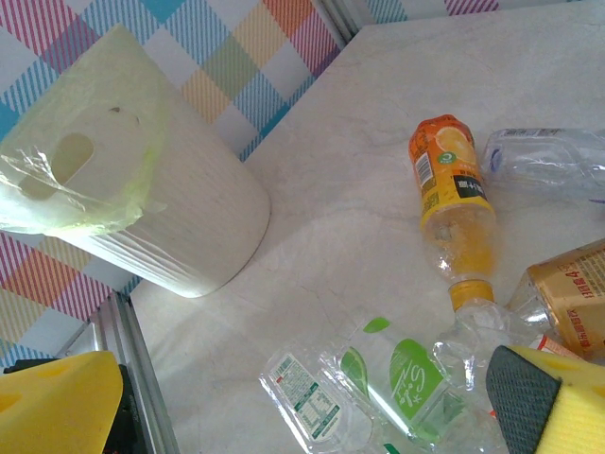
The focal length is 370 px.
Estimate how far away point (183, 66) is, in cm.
66.7
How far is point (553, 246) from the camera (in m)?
0.30
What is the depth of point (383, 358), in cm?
27.3
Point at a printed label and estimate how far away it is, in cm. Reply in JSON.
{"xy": [318, 411], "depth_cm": 27.8}
